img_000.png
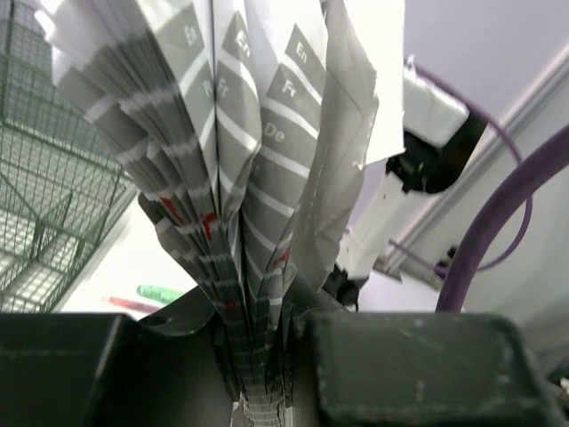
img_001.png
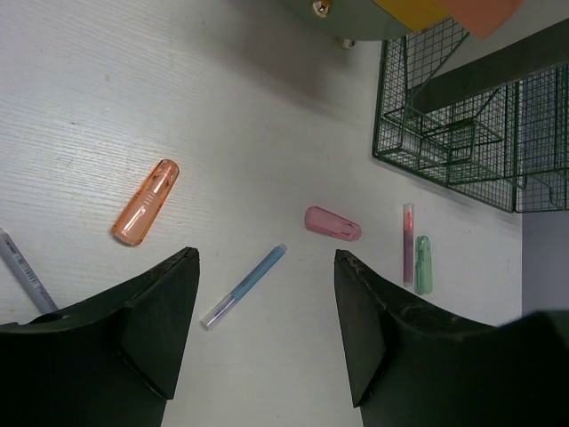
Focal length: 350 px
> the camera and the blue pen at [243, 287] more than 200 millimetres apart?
yes
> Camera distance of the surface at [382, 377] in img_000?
roughly 31 millimetres
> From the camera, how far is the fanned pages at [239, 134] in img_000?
roughly 63 millimetres
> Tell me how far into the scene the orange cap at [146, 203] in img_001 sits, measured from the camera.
roughly 310 millimetres
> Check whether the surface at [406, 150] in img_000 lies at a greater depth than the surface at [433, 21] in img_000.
no
